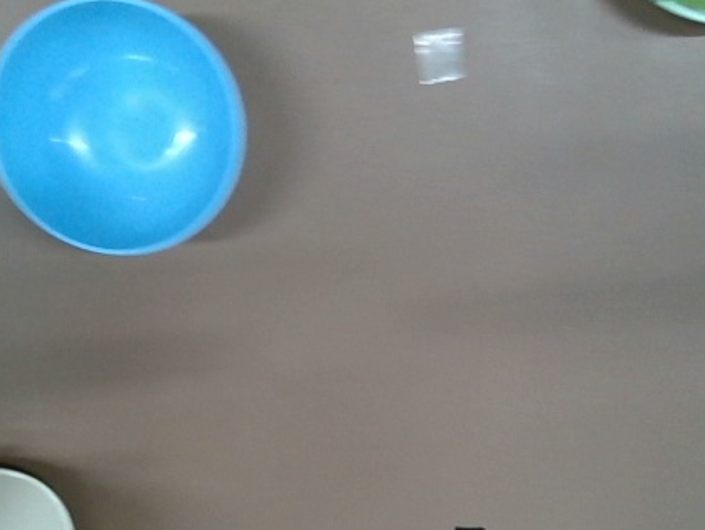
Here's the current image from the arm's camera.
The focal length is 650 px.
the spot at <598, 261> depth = 45 centimetres
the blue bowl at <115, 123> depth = 38 centimetres
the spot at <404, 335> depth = 44 centimetres
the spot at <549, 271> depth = 44 centimetres
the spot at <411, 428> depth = 46 centimetres
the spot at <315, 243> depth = 42 centimetres
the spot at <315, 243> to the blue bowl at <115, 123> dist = 14 centimetres
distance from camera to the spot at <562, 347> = 46 centimetres
